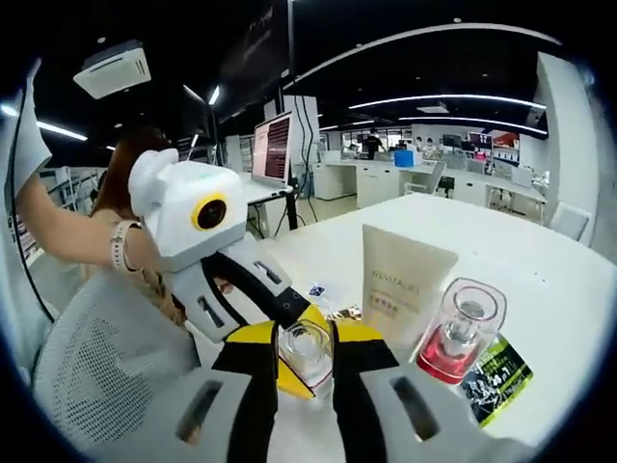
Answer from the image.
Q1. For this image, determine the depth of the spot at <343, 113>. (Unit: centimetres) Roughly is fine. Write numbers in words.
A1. four hundred sixty-eight centimetres

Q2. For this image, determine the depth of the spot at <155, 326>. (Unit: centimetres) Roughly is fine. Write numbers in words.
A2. twenty centimetres

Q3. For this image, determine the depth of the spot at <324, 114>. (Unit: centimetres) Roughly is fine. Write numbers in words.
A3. four hundred seventy-two centimetres

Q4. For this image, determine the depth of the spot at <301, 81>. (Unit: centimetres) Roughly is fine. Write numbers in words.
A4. three hundred thirty-six centimetres

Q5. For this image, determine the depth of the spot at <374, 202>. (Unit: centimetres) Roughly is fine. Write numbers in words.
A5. two hundred eighty-one centimetres

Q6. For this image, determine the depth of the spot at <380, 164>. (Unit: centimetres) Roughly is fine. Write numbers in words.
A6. two hundred eighty-six centimetres

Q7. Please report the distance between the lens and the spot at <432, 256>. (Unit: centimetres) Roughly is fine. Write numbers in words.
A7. nine centimetres

